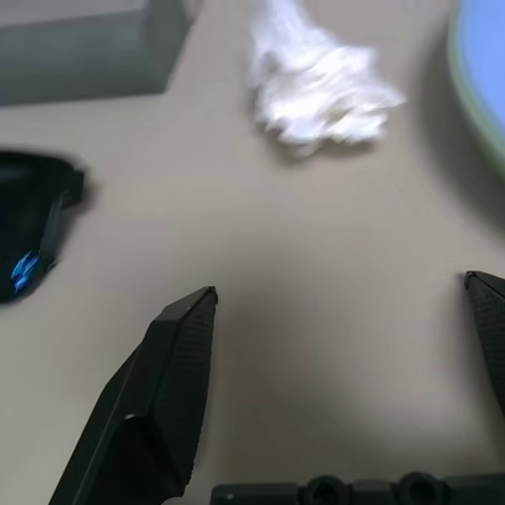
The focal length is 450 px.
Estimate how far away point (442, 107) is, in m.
0.171
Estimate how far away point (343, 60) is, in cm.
15.3
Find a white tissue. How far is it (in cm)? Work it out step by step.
Position in the image: (317, 84)
Edges: (277, 130), (337, 41)
Span in the image = √((337 − 277)² + (130 − 41)²) = 107 px
Physical span ≈ 3.7 cm
Depth = focal length × physical span ÷ span in the image = 450 × 3.7 ÷ 107 = 15.6 cm
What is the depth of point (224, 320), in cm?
13.4
